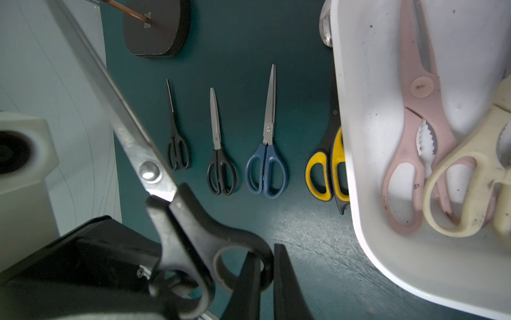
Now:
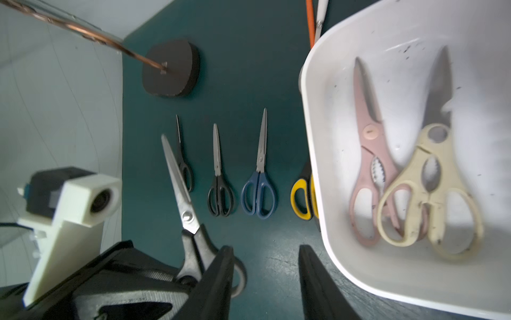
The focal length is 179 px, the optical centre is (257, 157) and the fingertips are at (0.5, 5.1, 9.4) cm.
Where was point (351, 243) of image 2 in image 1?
[384, 229]
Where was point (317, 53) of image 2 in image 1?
out of view
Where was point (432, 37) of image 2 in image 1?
out of view
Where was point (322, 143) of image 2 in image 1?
[355, 102]
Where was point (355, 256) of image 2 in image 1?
[389, 245]
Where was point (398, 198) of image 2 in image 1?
[451, 175]
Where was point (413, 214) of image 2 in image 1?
[478, 197]
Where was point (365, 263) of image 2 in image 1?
[400, 254]
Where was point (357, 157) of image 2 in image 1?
[396, 122]
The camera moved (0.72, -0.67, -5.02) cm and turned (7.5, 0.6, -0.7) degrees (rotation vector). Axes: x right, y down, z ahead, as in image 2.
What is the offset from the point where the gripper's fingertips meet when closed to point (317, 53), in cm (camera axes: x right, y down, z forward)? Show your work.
In image 1: out of view, so can't triangulate
Depth by eye ≈ 19.8 cm
Right of the camera ≈ 6.6 cm
Down from the camera ≈ -10.7 cm
Offset = (right, down, depth) − fingertips = (6.6, -10.7, 19.8) − (0.5, 5.1, 9.4) = (6.1, -15.8, 10.4) cm
Would closing now pinch that exact spot? no
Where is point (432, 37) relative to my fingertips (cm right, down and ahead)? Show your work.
In image 1: out of view, so can't triangulate
Depth by eye ≈ 18.9 cm
Right of the camera ≈ 18.5 cm
Down from the camera ≈ -11.8 cm
Offset = (right, down, depth) − fingertips = (18.5, -11.8, 18.9) − (0.5, 5.1, 9.4) = (18.0, -16.9, 9.5) cm
Would closing now pinch that exact spot? no
